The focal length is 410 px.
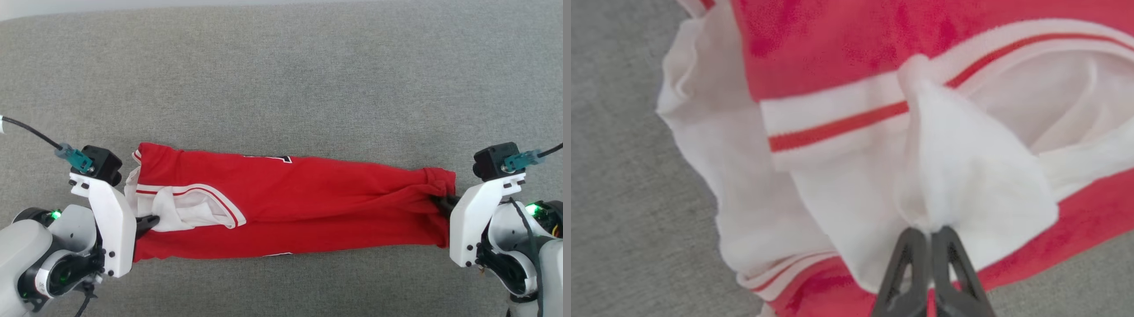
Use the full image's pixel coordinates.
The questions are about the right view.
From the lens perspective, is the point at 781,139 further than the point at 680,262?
No

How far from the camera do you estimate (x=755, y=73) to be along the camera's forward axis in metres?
0.130

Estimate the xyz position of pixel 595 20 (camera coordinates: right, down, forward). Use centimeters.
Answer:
(-8.2, -4.5, 14.8)

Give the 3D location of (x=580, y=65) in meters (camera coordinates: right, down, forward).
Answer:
(-0.088, -0.030, 0.150)

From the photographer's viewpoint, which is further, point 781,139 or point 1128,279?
point 1128,279

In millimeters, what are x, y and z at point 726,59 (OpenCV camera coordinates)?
(-38, -31, 138)

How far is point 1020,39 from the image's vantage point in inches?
5.74

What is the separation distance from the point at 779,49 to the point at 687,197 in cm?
7.0

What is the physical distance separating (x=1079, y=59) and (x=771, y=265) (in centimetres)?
13.9

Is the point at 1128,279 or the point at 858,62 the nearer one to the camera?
the point at 858,62

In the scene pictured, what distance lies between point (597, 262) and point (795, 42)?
0.368 ft

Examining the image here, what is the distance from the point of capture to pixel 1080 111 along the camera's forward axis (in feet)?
0.484

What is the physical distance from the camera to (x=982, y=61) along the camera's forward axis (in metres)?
0.144

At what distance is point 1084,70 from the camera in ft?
0.481

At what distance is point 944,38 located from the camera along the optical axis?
14.6cm

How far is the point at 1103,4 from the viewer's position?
153 millimetres

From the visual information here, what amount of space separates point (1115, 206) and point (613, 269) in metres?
0.216

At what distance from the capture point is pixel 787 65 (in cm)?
13.2

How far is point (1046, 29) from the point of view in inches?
5.81

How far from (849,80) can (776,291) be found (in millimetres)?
82
